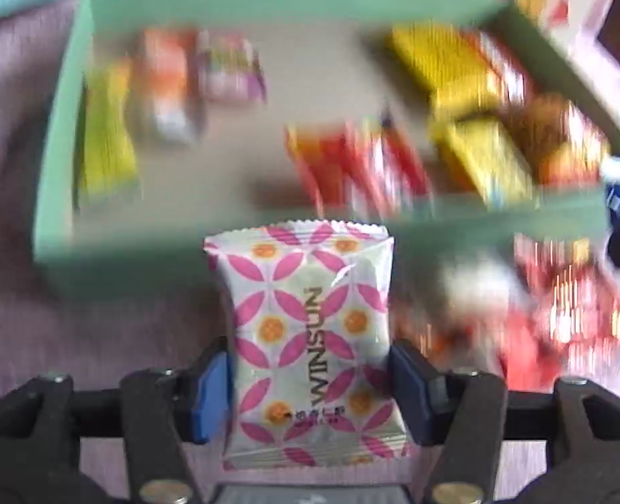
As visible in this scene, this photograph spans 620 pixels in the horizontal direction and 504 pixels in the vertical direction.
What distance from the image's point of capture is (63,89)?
25.5cm

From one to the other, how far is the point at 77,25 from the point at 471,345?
0.317 meters

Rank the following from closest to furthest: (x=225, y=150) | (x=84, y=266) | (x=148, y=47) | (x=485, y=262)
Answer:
(x=84, y=266), (x=485, y=262), (x=225, y=150), (x=148, y=47)

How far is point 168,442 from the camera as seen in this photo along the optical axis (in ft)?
0.243

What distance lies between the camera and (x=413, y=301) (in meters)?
0.251

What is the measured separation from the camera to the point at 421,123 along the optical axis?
347 mm

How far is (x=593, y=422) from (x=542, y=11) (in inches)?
18.83

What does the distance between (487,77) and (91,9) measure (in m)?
0.313

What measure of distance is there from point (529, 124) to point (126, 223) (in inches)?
10.75

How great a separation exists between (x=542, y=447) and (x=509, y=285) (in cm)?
9.0

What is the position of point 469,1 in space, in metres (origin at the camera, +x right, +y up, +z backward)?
(0.145, 0.226, -0.394)

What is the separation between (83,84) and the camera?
30.4 centimetres

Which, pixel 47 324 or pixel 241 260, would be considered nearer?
pixel 241 260

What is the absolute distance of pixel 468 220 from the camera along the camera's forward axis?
24.3 centimetres

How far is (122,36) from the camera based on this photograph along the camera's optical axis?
0.347 metres

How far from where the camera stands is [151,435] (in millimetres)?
76

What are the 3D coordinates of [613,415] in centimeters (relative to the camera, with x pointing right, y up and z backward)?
(5.8, -3.2, -7.9)

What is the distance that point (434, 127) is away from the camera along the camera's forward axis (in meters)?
0.321

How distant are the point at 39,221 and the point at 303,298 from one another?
0.138 m

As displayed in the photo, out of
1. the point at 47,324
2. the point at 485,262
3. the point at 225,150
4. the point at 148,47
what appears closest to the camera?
the point at 47,324

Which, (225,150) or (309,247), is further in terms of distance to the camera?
(225,150)

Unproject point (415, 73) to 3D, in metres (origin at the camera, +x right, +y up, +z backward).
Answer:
(0.081, 0.136, -0.359)

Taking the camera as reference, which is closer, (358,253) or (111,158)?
(358,253)
